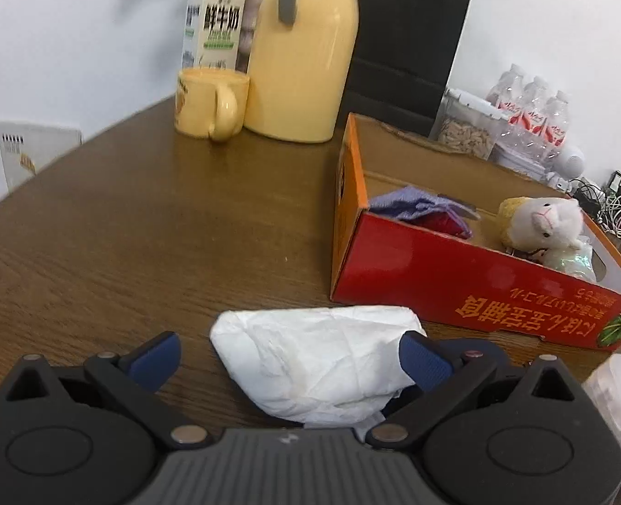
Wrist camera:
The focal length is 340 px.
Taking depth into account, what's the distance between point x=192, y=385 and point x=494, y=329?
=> 21.0 centimeters.
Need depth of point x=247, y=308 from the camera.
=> 20.6 centimeters.
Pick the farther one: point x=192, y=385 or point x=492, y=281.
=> Point x=492, y=281.
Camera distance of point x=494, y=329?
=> 22.8 centimeters.
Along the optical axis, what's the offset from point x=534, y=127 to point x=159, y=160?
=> -22.1 centimeters.
